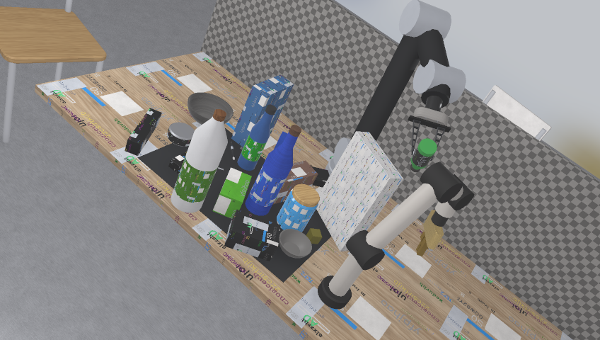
Range to the cube located at x=314, y=236 (cm)? Return JSON. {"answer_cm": 147}
Give me the direct distance from the can located at x=180, y=134 to the bowl located at x=207, y=107. Use cm. Return JSON. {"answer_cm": 24}
Please report the distance between the lens and the box located at x=252, y=235. Use cm. Return JSON. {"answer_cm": 133}
Check if the surface at x=335, y=224 is closer to camera than the bowl located at x=207, y=107. Return JSON. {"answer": true}
Is the surface at x=160, y=122 nearer than 300 cm to the camera or not? Return JSON. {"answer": true}
please estimate depth for the can located at x=180, y=134
Use cm. Return JSON. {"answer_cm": 157}
What's the range from the camera to the surface at x=289, y=122 (cm)? Return JSON. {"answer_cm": 196}
How far from the camera would you say the surface at x=395, y=162 is (cm)? Return JSON. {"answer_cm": 179}
